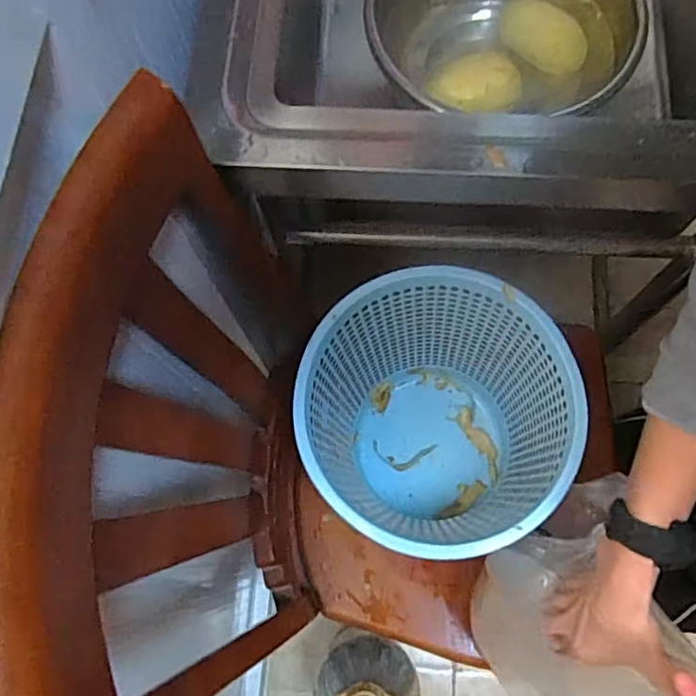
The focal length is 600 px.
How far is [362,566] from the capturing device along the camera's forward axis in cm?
74.3

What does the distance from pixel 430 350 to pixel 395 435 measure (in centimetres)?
12.5

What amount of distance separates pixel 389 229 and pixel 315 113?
22.9cm

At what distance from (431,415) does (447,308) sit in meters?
0.192

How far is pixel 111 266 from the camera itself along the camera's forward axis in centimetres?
42.3

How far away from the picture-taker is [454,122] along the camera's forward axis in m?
0.514

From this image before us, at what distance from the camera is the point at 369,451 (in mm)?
770

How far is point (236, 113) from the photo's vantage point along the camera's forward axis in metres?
0.507

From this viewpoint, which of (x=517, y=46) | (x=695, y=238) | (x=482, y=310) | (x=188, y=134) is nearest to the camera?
(x=188, y=134)

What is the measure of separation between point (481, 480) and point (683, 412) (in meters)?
0.407

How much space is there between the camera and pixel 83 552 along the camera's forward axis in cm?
39.1

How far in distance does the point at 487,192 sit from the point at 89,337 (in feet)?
1.092

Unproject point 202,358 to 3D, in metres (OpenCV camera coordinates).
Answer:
(-0.130, 0.009, 0.542)

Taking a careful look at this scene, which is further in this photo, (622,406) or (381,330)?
(622,406)

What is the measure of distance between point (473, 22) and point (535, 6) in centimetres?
8.0

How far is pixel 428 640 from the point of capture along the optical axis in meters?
0.703

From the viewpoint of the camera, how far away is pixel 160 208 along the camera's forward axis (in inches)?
17.40

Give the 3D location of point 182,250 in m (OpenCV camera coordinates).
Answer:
(-0.166, -0.098, 0.610)

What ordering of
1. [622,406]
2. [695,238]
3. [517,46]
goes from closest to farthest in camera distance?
[695,238] < [517,46] < [622,406]

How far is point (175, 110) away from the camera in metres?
0.416

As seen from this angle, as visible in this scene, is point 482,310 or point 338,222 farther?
point 338,222

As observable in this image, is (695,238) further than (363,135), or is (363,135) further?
(695,238)

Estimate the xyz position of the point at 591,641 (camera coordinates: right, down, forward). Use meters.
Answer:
(0.184, 0.222, 0.446)
